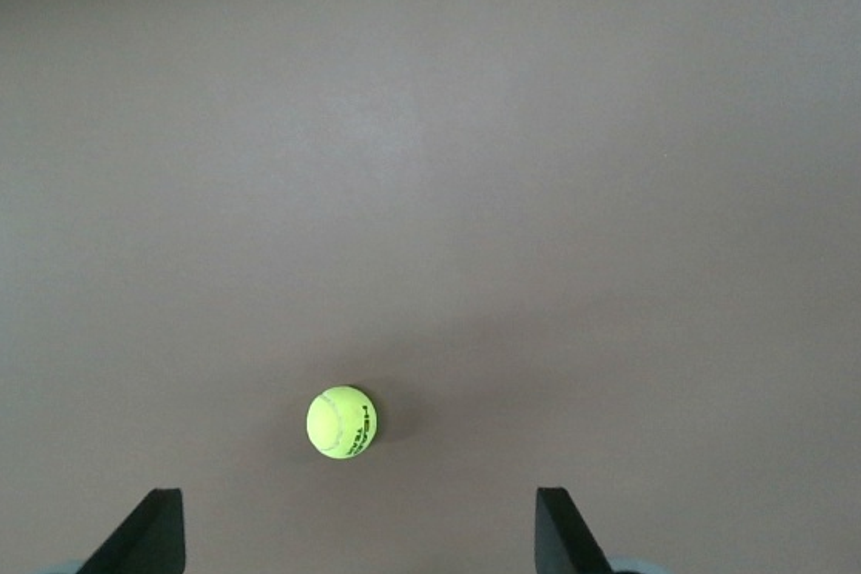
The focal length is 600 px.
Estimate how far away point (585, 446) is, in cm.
58.4
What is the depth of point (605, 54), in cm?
54.4
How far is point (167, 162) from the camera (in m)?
0.562
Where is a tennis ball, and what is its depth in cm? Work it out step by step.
Position in the image: (340, 423)
Opposite edges: (341, 386), (341, 459)
Apparent size = 459 - 386 = 73 px
Real size ≈ 6.6 cm
Depth = focal length * real size / apparent size = 600 * 6.6 / 73 = 54.2 cm
